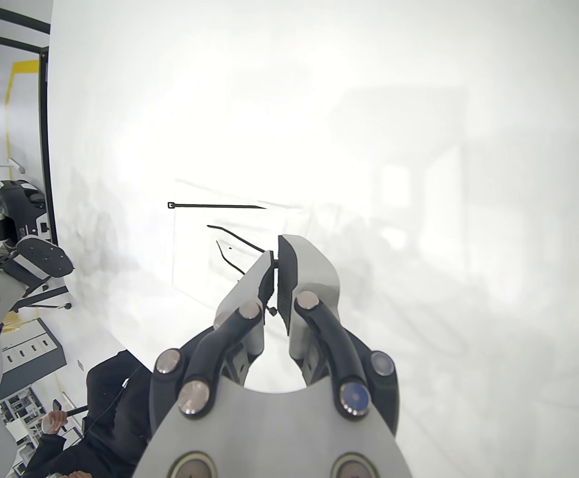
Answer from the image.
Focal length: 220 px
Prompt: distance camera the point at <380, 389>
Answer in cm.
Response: Depth: 6.1 cm.

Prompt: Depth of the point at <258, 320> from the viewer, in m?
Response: That's 0.078 m.

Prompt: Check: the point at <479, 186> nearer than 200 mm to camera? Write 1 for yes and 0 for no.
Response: 1

